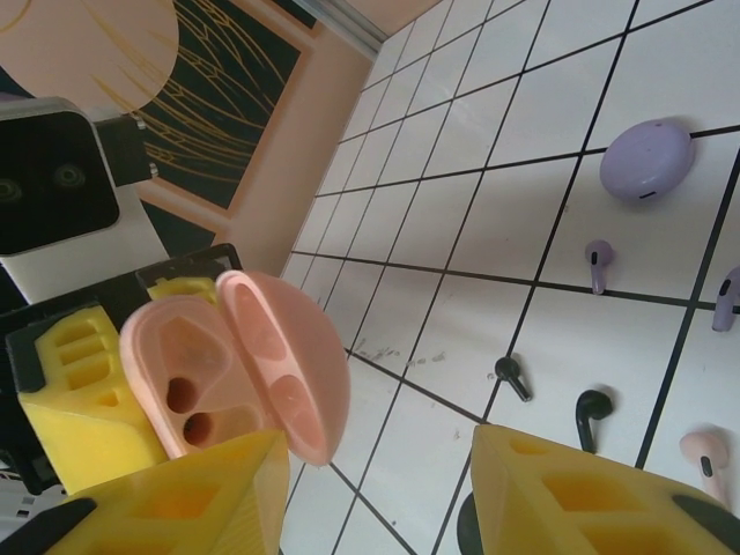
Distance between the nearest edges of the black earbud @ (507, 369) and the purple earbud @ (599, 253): 2.5 inches
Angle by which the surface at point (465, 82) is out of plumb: 90°
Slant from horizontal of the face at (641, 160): 6°
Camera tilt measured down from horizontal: 28°
